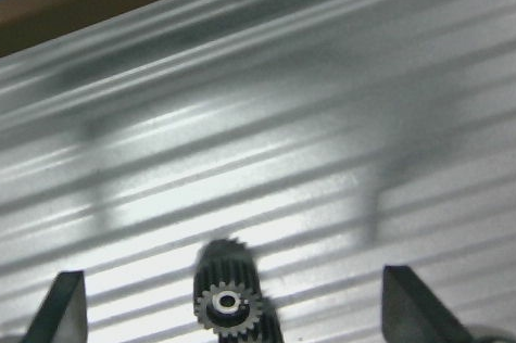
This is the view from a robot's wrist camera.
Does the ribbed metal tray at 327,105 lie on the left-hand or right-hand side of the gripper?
Right
